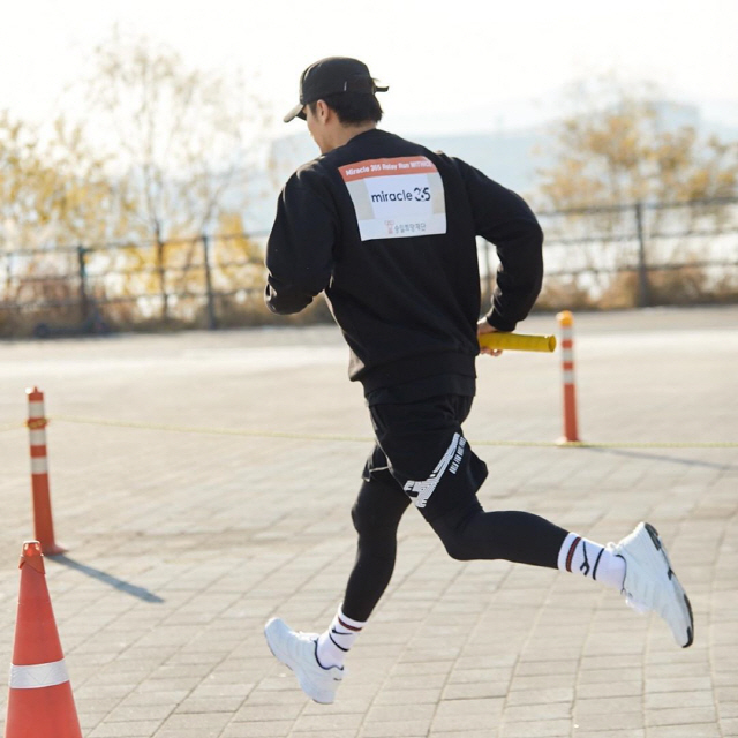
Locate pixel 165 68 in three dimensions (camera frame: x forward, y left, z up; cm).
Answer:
(5310, 406, 599)

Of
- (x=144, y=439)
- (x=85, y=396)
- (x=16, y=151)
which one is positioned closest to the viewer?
(x=144, y=439)

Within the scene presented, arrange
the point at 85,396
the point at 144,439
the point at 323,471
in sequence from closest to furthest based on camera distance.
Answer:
1. the point at 323,471
2. the point at 144,439
3. the point at 85,396

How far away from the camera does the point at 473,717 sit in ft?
26.4

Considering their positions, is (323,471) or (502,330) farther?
(323,471)

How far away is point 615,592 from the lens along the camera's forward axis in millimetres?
10759

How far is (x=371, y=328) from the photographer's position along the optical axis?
293 inches

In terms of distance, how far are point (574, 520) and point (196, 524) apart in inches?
85.1

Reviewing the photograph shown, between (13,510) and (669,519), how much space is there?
4246 millimetres

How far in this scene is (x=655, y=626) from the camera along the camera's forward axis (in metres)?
9.86

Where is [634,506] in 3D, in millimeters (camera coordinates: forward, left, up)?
(14128, -1411, -732)

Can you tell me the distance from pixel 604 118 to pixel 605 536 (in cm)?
3758

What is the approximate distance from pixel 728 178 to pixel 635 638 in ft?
130

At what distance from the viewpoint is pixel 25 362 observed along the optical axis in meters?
38.8

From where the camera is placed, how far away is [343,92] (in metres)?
7.56

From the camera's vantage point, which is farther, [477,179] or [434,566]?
[434,566]

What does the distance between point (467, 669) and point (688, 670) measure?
2.54ft

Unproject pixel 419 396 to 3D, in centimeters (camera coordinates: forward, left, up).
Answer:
(735, -14, -7)

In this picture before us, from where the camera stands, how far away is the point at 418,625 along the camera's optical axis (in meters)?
10.1

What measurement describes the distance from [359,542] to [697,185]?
41.2 meters

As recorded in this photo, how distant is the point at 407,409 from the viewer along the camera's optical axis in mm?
7377

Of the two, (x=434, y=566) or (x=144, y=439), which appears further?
(x=144, y=439)

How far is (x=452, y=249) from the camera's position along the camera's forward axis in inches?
296
